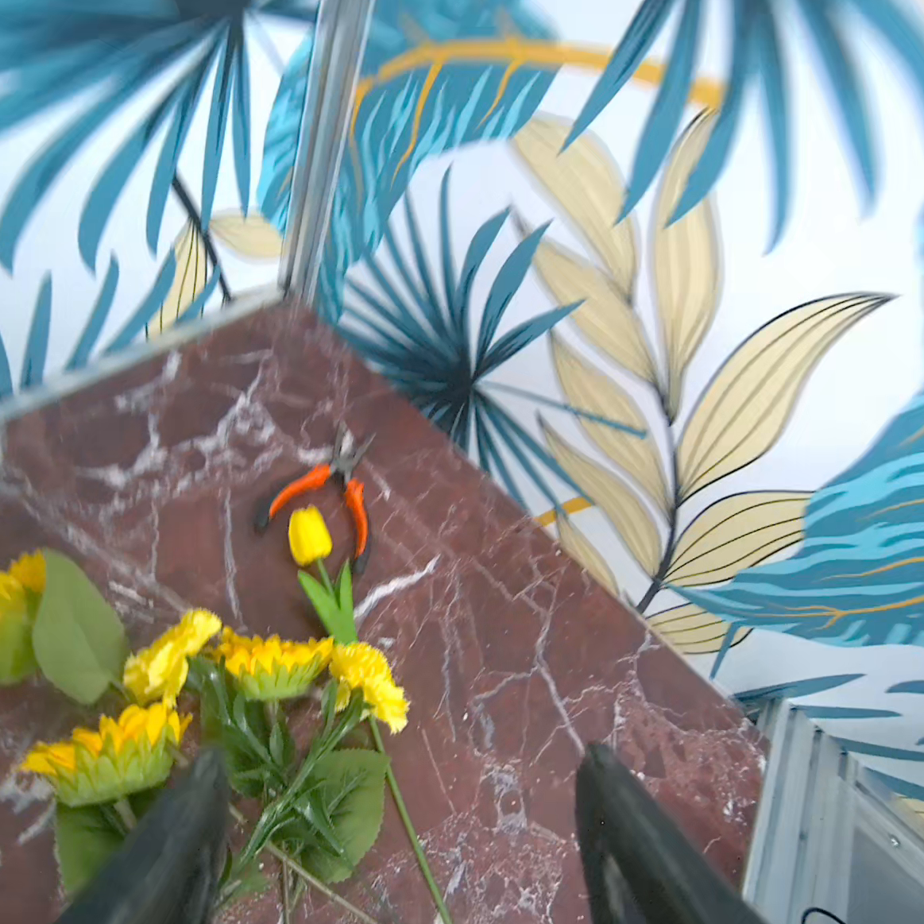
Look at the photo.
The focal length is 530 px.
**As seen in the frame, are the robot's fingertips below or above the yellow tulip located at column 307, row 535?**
below

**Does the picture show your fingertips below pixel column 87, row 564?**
yes

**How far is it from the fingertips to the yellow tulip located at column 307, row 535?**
379 millimeters

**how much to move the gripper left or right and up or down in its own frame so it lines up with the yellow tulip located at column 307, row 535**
82 millimeters to the left / 175 millimeters down

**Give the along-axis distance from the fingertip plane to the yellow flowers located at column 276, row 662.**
211 millimeters

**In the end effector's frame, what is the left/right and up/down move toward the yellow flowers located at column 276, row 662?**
88 millimeters to the left / 196 millimeters down

